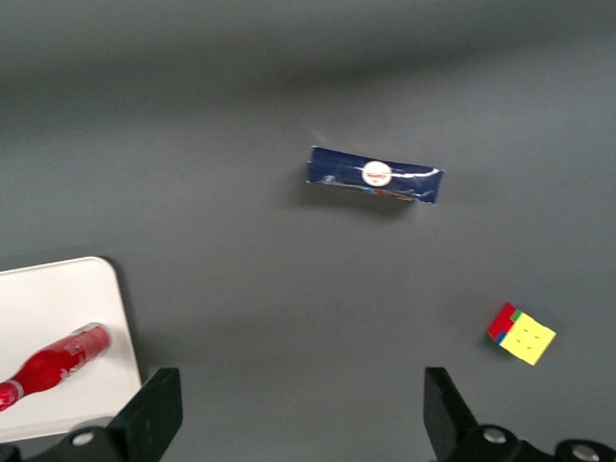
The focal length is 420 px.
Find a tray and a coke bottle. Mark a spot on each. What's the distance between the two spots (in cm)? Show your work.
Tray: pixel (40, 303), depth ~ 63.1 cm
Coke bottle: pixel (45, 367), depth ~ 50.7 cm
Difference in the image plane ~ 10.9 cm
Depth difference = 63.1 - 50.7 = 12.4 cm
Distance = sqrt(difference in the image plane**2 + depth difference**2) = sqrt(10.9**2 + 12.4**2) = 16.5 cm
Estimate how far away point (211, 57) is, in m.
0.590
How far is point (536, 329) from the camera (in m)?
0.569
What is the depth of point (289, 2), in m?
0.580
